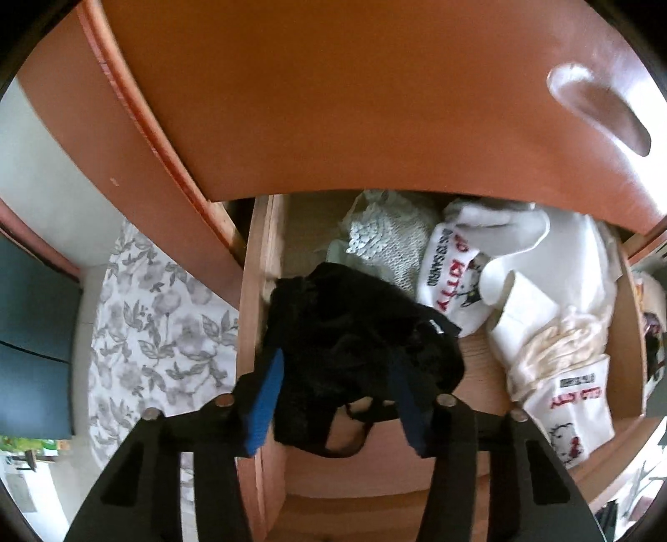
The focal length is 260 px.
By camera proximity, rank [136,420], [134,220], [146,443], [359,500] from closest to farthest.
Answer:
[146,443]
[134,220]
[359,500]
[136,420]

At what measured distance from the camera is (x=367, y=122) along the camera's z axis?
0.235ft

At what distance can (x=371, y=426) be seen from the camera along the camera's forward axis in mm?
157

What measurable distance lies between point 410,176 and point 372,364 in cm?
9.5

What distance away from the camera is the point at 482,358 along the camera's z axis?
16.6 centimetres

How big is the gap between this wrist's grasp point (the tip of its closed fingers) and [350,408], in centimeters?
5.9

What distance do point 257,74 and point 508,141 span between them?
0.299ft

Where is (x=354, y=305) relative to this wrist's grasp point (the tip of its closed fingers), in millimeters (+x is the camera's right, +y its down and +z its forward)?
(12, -24, 11)

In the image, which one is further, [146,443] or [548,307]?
[548,307]

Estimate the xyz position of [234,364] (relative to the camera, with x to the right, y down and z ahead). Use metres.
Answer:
(-0.143, 0.114, 0.340)

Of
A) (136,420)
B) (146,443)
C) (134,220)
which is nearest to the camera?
(146,443)

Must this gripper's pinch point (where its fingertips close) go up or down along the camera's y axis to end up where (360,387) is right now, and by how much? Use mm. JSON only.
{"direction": "down", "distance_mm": 21}

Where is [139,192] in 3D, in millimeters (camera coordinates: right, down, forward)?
(-84, -41, 83)

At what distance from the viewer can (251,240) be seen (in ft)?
0.455

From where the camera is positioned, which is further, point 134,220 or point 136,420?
point 136,420

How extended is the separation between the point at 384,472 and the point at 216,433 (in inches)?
5.49

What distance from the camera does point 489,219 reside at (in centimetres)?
12.2

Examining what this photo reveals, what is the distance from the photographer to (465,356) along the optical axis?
0.168 metres

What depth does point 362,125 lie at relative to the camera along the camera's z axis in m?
0.073

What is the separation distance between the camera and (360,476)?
0.143 metres

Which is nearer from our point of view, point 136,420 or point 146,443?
point 146,443

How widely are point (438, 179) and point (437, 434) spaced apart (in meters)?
0.097

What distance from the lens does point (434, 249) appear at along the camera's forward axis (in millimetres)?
154

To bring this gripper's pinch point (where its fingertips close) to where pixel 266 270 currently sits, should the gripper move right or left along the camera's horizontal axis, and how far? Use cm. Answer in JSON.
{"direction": "left", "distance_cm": 3.8}

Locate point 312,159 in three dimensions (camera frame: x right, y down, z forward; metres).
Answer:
(-0.008, -0.048, 0.088)

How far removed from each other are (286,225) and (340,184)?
0.360ft

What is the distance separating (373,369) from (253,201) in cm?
12.5
